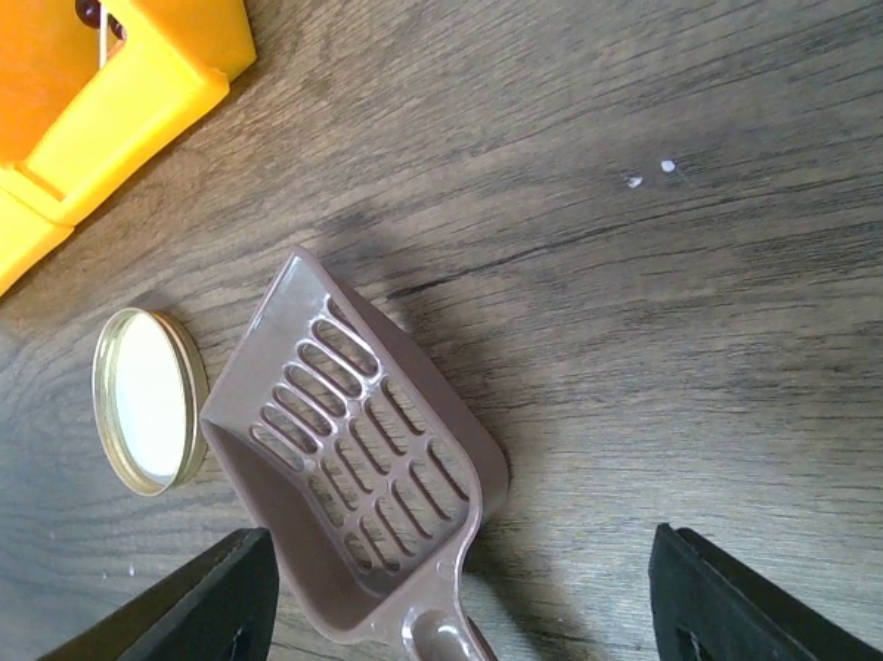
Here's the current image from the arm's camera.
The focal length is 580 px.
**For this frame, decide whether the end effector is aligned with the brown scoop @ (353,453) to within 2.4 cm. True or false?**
False

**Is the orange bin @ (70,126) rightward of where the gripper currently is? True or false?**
False

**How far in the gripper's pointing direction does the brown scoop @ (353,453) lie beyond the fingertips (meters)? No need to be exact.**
0.09 m along the approach axis.

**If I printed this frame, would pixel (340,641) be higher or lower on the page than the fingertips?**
Pixel (340,641) is lower in the frame.

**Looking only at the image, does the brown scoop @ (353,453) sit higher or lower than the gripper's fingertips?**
In the image, the brown scoop @ (353,453) appears higher than the gripper's fingertips.

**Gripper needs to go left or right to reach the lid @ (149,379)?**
Left for the lid @ (149,379).

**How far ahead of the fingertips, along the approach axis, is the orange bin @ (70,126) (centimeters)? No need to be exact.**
15 cm from the fingertips.

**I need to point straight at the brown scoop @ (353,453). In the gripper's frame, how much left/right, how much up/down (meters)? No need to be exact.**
Go 0.04 m left and 0.04 m down.

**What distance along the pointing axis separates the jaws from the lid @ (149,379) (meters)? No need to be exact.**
Still 0.16 m.

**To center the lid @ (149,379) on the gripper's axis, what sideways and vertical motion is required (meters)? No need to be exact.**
It's 0.15 m left and 0.05 m down in the gripper's frame.

